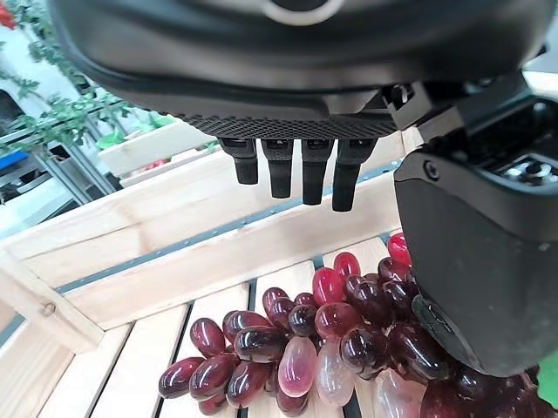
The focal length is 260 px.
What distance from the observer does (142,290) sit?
28.8 cm

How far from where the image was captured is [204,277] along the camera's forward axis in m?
0.286

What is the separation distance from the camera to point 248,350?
160mm

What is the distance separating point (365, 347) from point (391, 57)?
121mm

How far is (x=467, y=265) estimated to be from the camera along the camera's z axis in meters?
0.065

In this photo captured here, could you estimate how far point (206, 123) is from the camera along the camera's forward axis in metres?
0.076

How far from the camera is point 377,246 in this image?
25.1 centimetres

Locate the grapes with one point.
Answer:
(301, 344)

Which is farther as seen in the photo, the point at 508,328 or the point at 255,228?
the point at 255,228

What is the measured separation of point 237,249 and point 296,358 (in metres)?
0.141

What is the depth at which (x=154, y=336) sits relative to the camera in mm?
268

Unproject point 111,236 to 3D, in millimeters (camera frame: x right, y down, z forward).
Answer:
(-179, 18, 260)

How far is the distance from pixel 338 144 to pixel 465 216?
0.079m

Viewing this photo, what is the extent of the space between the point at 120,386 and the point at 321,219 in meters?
0.238

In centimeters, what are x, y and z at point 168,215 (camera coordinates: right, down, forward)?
(-11.9, -0.3, 25.3)

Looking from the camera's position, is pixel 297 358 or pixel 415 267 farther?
pixel 297 358

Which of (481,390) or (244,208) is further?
(244,208)

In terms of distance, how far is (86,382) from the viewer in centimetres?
25.6
